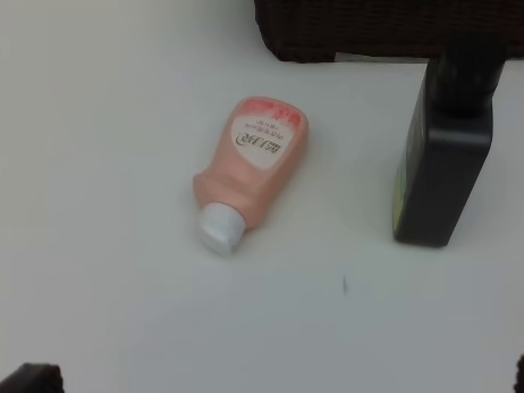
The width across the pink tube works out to 4.9 cm.
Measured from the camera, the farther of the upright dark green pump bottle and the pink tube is the pink tube.
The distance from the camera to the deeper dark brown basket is 48.7 cm.
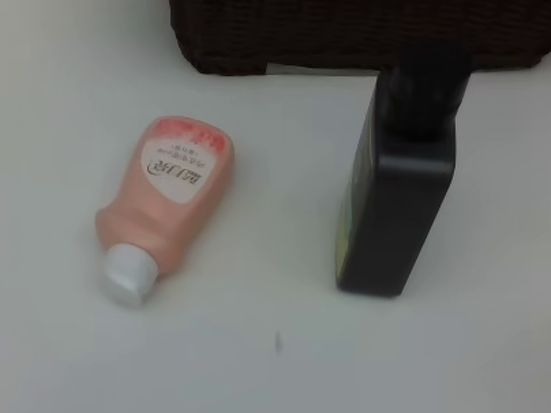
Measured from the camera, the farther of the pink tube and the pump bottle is the pink tube.
